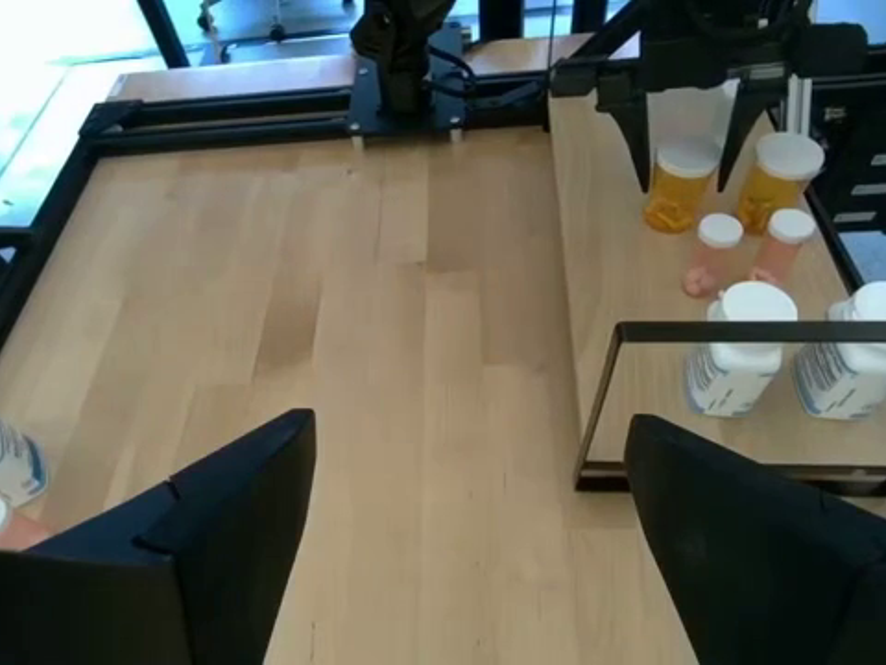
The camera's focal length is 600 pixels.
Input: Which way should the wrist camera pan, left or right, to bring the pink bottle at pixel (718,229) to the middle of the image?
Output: Right
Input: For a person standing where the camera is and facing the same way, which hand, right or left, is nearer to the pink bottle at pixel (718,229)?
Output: Right
